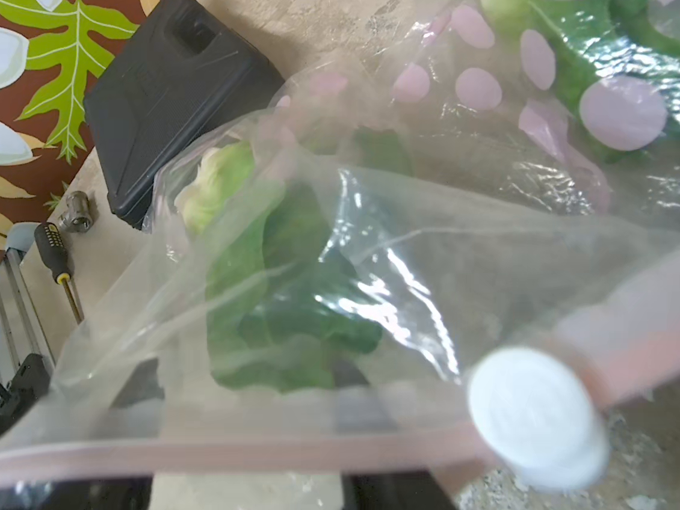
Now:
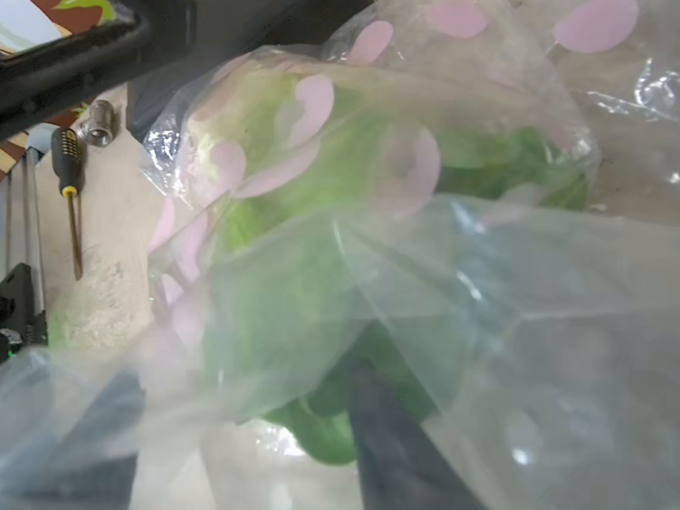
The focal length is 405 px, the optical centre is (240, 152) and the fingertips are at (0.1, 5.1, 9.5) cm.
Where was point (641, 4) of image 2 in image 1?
[431, 71]
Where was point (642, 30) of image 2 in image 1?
[436, 85]
